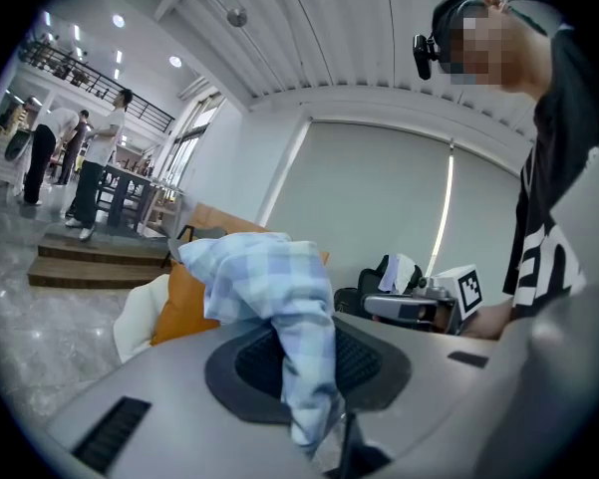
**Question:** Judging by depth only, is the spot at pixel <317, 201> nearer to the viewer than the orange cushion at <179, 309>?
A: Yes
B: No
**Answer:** B

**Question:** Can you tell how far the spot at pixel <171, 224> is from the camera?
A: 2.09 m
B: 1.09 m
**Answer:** A

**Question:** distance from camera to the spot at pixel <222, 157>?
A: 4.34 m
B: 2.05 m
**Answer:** B

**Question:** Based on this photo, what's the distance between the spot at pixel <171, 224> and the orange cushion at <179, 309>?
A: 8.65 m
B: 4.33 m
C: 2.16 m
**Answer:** C

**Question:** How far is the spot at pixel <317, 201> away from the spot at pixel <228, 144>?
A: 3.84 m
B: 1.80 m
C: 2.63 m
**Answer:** B

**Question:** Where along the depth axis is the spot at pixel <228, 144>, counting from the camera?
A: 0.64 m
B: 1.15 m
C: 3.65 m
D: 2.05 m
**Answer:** D

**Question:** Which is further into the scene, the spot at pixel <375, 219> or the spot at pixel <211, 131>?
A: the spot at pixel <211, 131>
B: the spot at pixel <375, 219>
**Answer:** A

